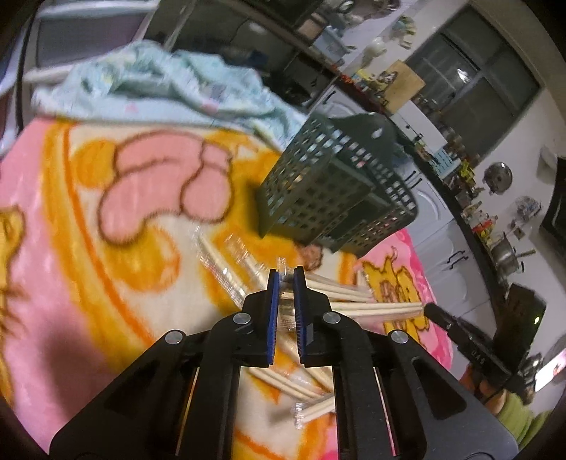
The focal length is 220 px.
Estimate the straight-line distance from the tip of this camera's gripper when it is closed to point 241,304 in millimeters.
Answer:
55

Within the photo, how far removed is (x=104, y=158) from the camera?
5.96 inches

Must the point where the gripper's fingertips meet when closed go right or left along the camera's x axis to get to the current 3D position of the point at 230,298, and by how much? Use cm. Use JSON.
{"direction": "left", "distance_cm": 4.1}

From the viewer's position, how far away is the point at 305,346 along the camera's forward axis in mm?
66

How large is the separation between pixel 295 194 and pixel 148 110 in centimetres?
22.7

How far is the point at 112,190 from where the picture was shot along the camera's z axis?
0.145 m

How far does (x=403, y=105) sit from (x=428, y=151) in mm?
458

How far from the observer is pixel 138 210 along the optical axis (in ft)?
0.506

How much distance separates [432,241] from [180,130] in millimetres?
1565

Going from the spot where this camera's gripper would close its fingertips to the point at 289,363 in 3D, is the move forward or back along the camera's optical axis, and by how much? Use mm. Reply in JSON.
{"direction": "forward", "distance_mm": 24}

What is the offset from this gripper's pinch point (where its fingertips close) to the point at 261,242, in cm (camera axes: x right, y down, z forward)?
(-2.1, -1.8, 8.7)

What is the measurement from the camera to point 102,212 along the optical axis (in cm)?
13.0

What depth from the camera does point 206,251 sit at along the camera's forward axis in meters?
0.173

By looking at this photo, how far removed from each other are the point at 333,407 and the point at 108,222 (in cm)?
22.7

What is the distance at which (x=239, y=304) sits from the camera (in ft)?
0.537

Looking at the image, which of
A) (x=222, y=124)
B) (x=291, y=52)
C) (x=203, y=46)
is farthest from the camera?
(x=291, y=52)

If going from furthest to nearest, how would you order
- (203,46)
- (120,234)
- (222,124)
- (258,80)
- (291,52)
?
(291,52) → (203,46) → (258,80) → (222,124) → (120,234)

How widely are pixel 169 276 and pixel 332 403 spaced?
15.9 centimetres

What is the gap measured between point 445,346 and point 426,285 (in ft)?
0.562

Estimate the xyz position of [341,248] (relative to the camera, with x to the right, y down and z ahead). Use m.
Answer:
(0.079, 0.031, 0.288)

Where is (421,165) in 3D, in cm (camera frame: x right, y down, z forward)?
(89.6, -38.7, 116.9)

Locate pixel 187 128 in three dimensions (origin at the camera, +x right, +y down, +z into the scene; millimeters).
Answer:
(-127, -129, 250)

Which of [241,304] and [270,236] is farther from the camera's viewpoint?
[270,236]

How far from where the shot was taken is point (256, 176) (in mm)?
276

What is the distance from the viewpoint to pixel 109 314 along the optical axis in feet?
0.326

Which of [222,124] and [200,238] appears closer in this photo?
[200,238]

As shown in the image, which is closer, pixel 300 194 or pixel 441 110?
pixel 300 194
